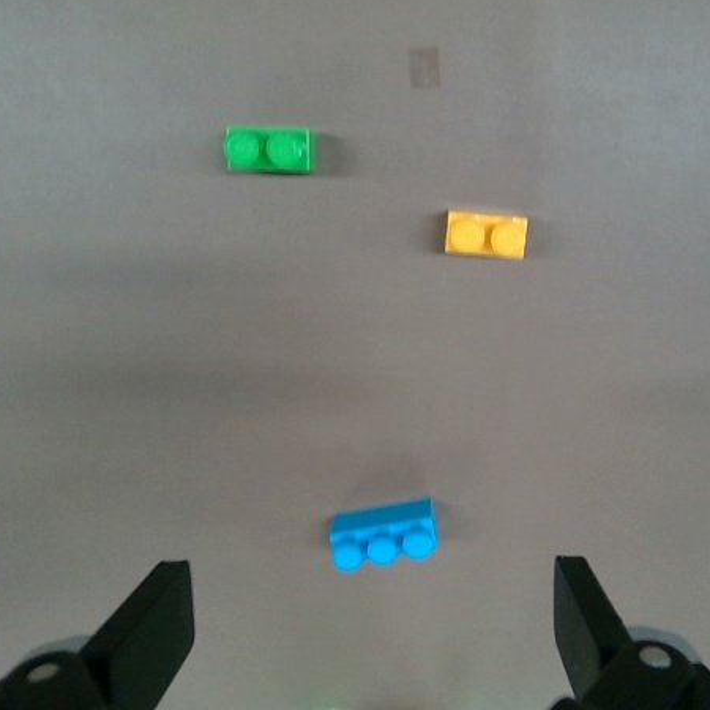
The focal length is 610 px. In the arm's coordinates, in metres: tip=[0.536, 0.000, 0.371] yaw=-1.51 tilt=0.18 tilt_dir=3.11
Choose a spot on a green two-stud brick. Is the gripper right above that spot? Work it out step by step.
Green two-stud brick: pixel (270, 149)
Where the gripper would land: (410, 292)
Offset right in the picture ≈ -0.101 m
Offset up in the picture ≈ 0.119 m
Picture right, in the arm's axes = (cos(yaw), sin(yaw)) = (cos(-1.51), sin(-1.51)) = (0.061, -0.998)
Picture up, in the arm's axes = (-sin(yaw), cos(yaw)) = (0.998, 0.061)
Move = offset right · picture right + offset up · picture up = -0.101 · (0.061, -0.998) + 0.119 · (0.998, 0.061) = (0.113, 0.108) m
Goal = tip + move = (0.536, 0.000) + (0.113, 0.108) = (0.649, 0.108) m
Distance to move = √(0.113² + 0.108²) = 0.156 m
Lined up (within 0.02 m)? 0.156 ≥ 0.02, so no
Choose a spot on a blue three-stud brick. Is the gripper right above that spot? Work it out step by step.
Blue three-stud brick: pixel (381, 537)
Where the gripper would land: (410, 292)
Offset right in the picture ≈ -0.030 m
Offset up in the picture ≈ -0.211 m
Picture right, in the arm's axes = (cos(yaw), sin(yaw)) = (cos(-1.51), sin(-1.51)) = (0.061, -0.998)
Picture up, in the arm's axes = (-sin(yaw), cos(yaw)) = (0.998, 0.061)
Move = offset right · picture right + offset up · picture up = -0.030 · (0.061, -0.998) + (-0.211) · (0.998, 0.061) = (-0.212, 0.017) m
Goal = tip + move = (0.536, 0.000) + (-0.212, 0.017) = (0.324, 0.017) m
Distance to move = √((-0.212)² + 0.017²) = 0.213 m
Lined up (within 0.02 m)? 0.213 ≥ 0.02, so no
